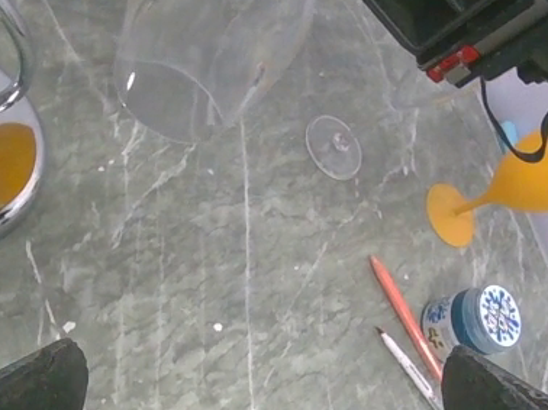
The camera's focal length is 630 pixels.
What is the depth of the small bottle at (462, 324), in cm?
57.3
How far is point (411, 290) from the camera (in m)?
0.614
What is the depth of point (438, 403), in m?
0.580
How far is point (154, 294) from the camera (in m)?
0.452
